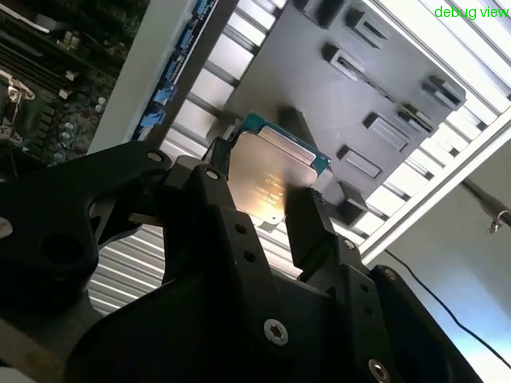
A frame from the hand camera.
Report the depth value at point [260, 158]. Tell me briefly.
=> About 14 cm.
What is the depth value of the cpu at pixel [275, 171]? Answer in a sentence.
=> That's 14 cm.
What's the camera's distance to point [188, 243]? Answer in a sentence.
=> The camera is 9 cm from point [188, 243].
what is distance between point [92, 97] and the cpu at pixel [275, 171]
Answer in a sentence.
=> It's about 27 cm.
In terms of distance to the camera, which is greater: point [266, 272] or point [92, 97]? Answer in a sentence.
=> Point [92, 97] is farther.
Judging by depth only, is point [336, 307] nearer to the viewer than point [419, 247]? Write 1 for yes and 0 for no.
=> 1
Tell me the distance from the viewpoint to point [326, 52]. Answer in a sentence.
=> I'd say 32 cm.
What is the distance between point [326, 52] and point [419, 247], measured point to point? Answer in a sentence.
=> It's about 55 cm.
